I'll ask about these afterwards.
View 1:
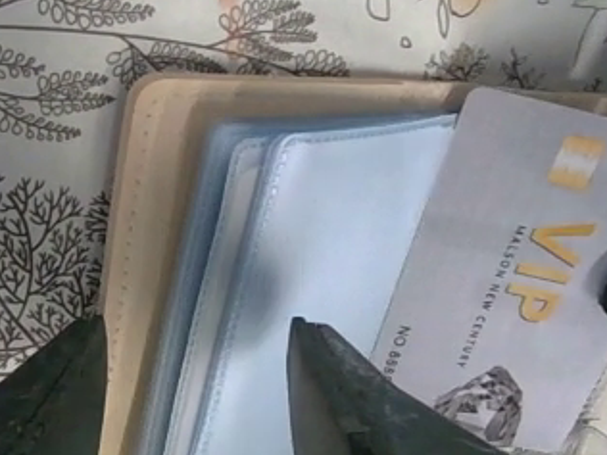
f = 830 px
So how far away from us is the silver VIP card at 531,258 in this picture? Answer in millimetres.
Roughly 189 millimetres
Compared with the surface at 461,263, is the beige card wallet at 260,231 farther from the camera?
No
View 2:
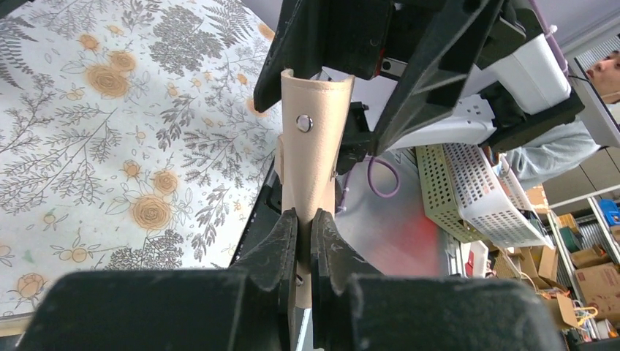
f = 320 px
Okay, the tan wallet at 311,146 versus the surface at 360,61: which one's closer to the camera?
The tan wallet at 311,146
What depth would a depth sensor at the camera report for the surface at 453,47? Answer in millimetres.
Roughly 171 millimetres
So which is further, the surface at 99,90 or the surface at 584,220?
The surface at 584,220
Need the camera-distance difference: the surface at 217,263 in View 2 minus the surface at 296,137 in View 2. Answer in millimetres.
Roughly 255 millimetres
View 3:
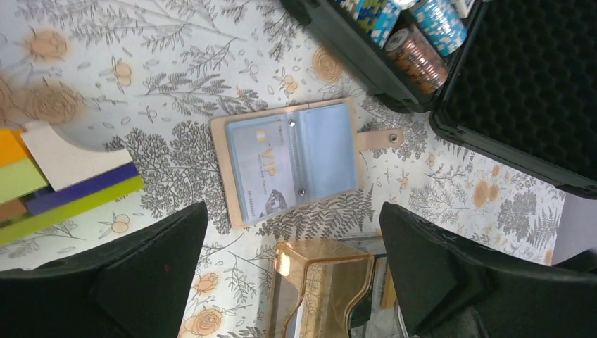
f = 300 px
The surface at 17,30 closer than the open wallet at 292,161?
Yes
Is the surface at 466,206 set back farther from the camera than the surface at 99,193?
Yes
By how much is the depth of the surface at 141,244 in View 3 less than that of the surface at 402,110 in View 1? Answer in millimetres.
80 millimetres
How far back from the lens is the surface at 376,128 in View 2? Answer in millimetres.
Roughly 145 millimetres
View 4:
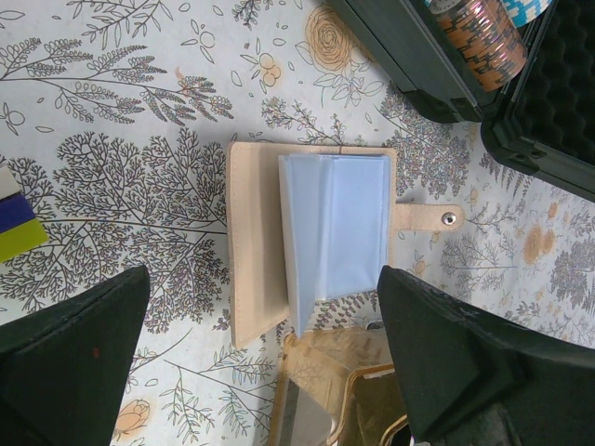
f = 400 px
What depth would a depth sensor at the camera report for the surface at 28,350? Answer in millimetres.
Roughly 71 millimetres
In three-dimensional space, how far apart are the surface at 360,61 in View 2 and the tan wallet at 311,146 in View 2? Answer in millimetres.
Roughly 116 millimetres
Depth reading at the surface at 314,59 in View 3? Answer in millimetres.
Roughly 309 millimetres
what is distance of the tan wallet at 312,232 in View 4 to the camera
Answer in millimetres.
Roughly 240 millimetres
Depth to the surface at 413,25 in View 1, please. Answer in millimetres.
Roughly 163 millimetres
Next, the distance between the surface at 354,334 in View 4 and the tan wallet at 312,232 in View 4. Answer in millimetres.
Roughly 89 millimetres
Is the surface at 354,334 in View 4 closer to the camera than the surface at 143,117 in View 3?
No
